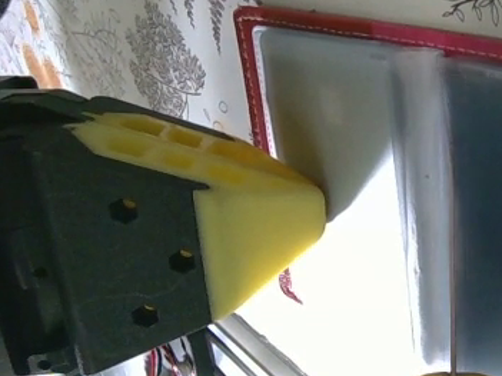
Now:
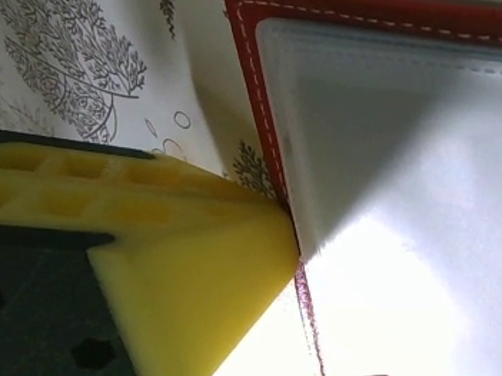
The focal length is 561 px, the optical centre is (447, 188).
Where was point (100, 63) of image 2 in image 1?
[181, 73]
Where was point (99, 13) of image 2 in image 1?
[182, 41]
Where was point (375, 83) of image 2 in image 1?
[305, 71]
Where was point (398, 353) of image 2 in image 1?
[332, 253]
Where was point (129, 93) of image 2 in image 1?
[196, 92]
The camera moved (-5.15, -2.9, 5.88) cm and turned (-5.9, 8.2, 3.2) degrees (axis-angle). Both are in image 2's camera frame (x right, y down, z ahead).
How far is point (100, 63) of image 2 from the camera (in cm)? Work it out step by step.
Same point in image 1: (181, 73)
Lens distortion: small
Corrected for the turn = (181, 73) rotated by (5.9, -8.2, -3.2) degrees = (57, 18)
Disparity in y = 18 - 63 = -45 px
Pixels from centre = 18 - 188 = -170 px
Depth = (focal length × move down - pixels from centre × move ahead) / disparity = (561 × (-2.9) - (-170) × 5.88) / (-45) = (-1626.9 - (-999.6)) / (-45) = -627.3 / (-45) = 13.9 cm
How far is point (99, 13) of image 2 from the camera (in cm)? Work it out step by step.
Same point in image 1: (182, 41)
Lens distortion: too large to triangulate
Depth by eye ≈ 12.9 cm
